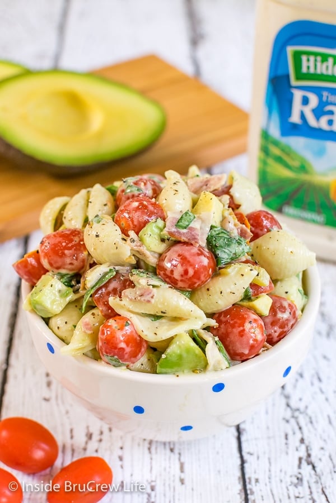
Q1. Quick check: how far is the halved cherry tomato near (186,266) from the white bowl near (181,391)?
A1. They're about 2.1 inches apart.

Q2. Where along the depth axis is the white bowl, counting from the camera?
A2. About 16.1 inches.

Q3. Is the halved cherry tomato near (186,266) more distant from the camera than 8.5 inches?
A3. Yes

